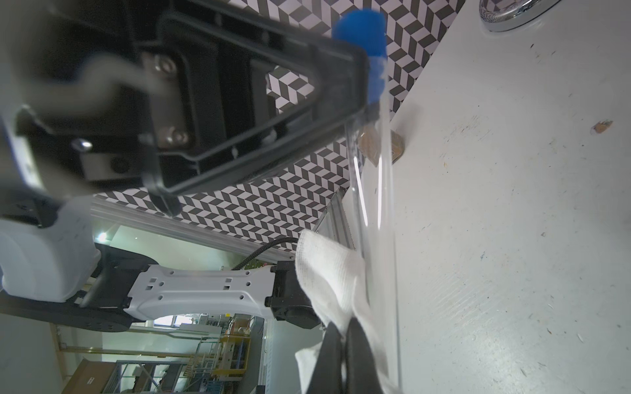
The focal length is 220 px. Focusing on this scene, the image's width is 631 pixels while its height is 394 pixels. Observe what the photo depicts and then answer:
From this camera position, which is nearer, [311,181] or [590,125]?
[590,125]

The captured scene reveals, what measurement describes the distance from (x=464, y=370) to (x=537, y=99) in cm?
26.9

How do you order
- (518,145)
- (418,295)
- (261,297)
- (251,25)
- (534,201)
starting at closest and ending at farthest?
(251,25) → (534,201) → (518,145) → (418,295) → (261,297)

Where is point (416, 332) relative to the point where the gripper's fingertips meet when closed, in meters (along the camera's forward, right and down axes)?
(0.169, 0.103, 0.091)

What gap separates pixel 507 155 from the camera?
0.785ft

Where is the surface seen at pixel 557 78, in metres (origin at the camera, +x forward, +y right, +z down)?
(0.222, 0.230, -0.121)

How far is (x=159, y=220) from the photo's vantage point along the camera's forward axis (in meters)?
0.602

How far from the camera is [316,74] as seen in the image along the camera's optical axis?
65 mm

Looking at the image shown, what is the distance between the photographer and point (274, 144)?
0.075 m

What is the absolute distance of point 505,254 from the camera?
0.212 m

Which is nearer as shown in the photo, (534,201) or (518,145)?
(534,201)

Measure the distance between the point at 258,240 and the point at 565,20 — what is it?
0.728 m

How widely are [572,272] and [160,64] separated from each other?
0.278m

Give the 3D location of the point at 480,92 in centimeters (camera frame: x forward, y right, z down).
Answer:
(29.8, 20.3, -14.3)

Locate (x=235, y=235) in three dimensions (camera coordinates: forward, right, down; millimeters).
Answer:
(677, -291, 89)

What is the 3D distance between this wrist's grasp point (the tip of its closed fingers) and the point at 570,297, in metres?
0.195

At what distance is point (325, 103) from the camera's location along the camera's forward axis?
0.066 meters

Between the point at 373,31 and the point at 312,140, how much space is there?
3.3 centimetres

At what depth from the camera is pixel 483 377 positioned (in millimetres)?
195

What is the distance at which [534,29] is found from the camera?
26.1 cm

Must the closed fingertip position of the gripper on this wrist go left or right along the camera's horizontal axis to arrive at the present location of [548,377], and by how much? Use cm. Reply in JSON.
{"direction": "right", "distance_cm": 16.1}

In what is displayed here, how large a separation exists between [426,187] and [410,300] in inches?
5.89

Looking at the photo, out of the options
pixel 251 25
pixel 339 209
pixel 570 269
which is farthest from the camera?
pixel 339 209

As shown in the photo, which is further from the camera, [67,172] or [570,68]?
[570,68]

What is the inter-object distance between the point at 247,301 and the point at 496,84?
424mm

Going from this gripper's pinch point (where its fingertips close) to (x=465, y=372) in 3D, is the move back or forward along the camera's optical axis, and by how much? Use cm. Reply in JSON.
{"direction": "forward", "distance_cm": 11.4}

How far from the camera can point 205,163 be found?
3.15 inches
